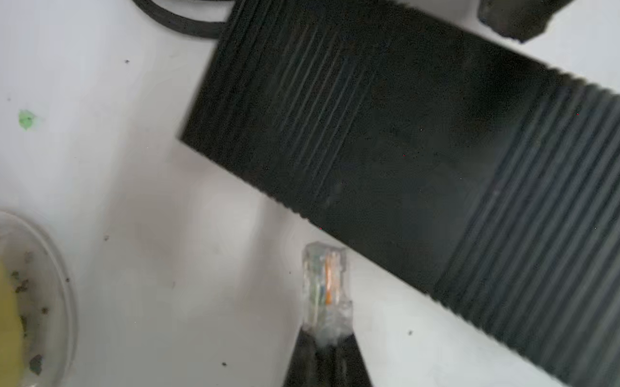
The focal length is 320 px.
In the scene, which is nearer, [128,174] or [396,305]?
[396,305]

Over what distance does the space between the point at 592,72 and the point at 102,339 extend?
23.2cm

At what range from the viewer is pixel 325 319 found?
0.09 m

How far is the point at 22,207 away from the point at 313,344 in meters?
0.19

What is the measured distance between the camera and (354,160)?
3.82 inches

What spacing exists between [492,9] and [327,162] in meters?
0.06

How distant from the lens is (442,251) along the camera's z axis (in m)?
0.09

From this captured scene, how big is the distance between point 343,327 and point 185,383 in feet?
0.35

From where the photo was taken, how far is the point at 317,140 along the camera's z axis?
99mm

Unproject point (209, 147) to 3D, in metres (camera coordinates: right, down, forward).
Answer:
(-0.034, -0.015, 0.110)

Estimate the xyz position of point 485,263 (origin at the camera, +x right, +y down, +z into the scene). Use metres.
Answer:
(0.047, 0.017, 0.088)

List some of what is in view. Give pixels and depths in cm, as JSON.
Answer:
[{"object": "switch", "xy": [439, 169], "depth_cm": 9.0}]

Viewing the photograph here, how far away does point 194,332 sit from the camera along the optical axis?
15.5 cm

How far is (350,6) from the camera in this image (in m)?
0.09

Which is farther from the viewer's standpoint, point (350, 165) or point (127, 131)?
point (127, 131)

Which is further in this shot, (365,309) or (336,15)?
(365,309)

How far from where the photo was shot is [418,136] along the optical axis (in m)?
0.09

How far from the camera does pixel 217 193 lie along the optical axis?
0.14 m
